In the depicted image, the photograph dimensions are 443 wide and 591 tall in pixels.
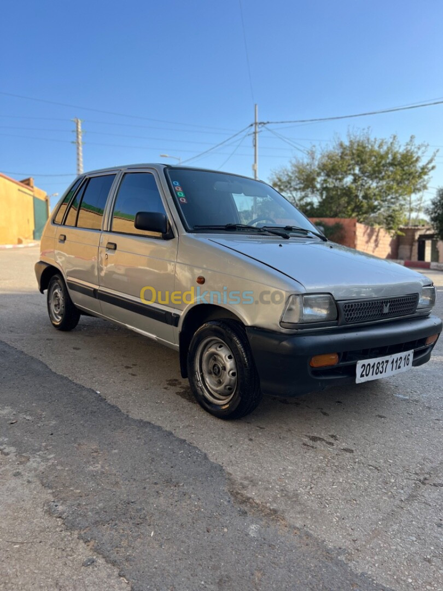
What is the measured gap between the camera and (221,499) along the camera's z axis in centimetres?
220

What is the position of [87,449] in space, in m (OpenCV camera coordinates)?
(-0.79, 0.92, 2.62)

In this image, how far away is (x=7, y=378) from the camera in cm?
372

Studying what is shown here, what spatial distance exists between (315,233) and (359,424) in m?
1.87

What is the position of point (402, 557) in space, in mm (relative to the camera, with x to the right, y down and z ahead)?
(768, 1109, 1866)

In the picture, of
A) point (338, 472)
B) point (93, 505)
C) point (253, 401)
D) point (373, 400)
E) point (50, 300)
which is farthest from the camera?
point (50, 300)

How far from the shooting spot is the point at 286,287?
103 inches

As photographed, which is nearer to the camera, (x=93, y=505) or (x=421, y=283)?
(x=93, y=505)

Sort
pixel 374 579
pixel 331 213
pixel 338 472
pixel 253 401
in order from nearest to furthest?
pixel 374 579, pixel 338 472, pixel 253 401, pixel 331 213

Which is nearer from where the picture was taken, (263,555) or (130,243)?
(263,555)

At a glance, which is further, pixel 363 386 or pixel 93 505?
pixel 363 386

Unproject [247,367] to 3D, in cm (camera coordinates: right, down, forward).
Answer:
(17, 46, 282)

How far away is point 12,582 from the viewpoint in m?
1.66

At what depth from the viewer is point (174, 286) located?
3.34m

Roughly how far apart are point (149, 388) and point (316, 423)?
1377 mm

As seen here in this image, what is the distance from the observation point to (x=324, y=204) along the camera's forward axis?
85.5 ft

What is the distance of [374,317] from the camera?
296 cm

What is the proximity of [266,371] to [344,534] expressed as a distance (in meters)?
0.98

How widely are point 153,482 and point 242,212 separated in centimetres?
244

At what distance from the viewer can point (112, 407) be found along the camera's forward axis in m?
3.22

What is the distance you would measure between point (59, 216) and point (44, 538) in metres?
4.01

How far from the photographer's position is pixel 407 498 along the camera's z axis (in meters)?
2.27

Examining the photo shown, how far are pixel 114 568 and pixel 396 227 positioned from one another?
86.5ft
